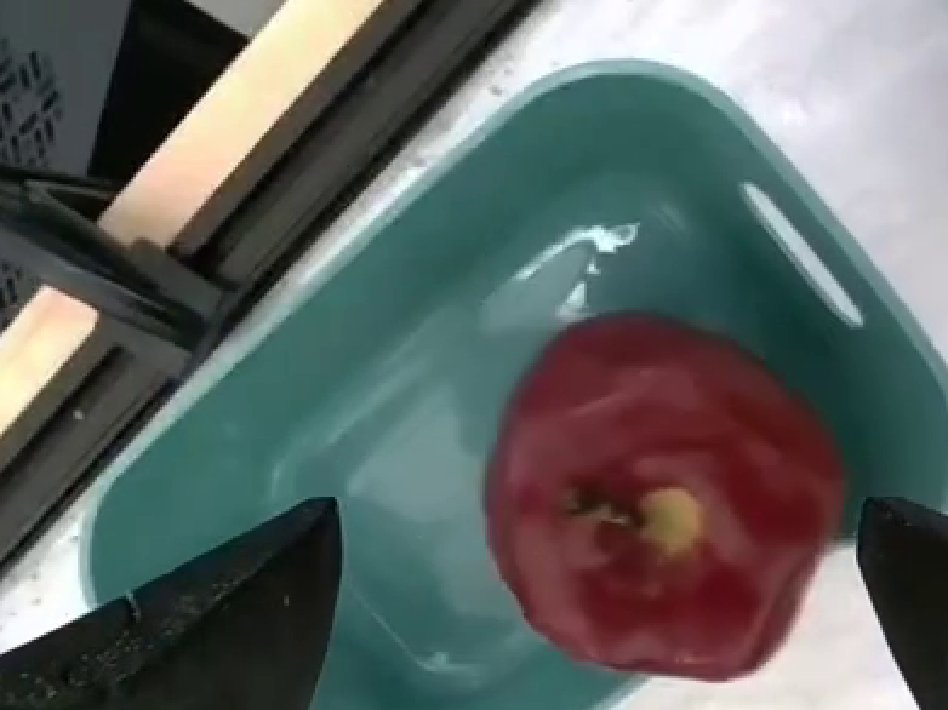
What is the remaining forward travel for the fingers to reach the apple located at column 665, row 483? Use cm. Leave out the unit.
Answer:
0.5
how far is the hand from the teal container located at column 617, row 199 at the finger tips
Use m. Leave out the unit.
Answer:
0.090
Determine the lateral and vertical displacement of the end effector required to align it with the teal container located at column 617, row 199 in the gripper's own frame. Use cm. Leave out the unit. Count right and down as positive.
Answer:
[0.9, -3.7]
